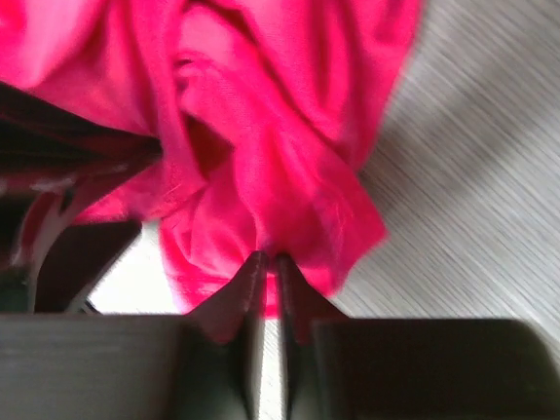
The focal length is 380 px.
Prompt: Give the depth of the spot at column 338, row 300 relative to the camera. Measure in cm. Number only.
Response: 17.8

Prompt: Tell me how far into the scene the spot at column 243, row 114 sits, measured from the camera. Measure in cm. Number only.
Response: 13.6

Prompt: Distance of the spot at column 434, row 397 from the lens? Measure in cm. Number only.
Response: 3.1

